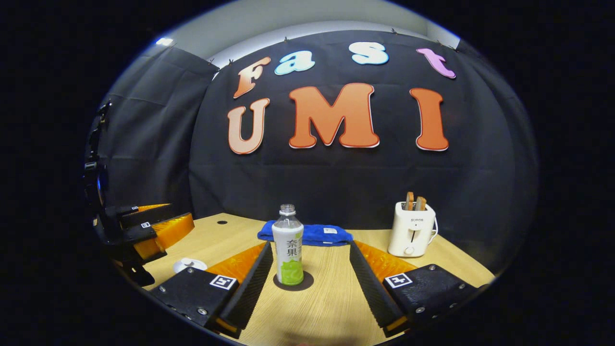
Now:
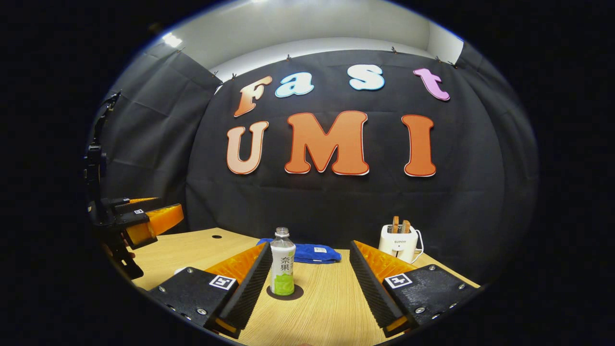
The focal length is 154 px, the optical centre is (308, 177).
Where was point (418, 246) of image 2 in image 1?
[434, 226]
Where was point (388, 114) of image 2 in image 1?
[395, 86]
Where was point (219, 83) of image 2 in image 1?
[216, 70]
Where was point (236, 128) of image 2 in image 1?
[236, 108]
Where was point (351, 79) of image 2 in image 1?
[354, 54]
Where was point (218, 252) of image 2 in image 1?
[223, 239]
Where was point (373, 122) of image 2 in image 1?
[380, 94]
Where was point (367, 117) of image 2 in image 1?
[374, 89]
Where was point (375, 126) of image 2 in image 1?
[382, 98]
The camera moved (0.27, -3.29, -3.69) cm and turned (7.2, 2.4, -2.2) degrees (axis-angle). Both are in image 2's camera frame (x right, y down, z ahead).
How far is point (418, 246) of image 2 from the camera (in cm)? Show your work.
Match in image 1: (434, 226)
Lens distortion: too large to triangulate
Depth by eye ~ 43.8 cm
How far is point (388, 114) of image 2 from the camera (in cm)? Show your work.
Match in image 1: (395, 86)
Lens distortion: too large to triangulate
Depth by eye ~ 51.6 cm
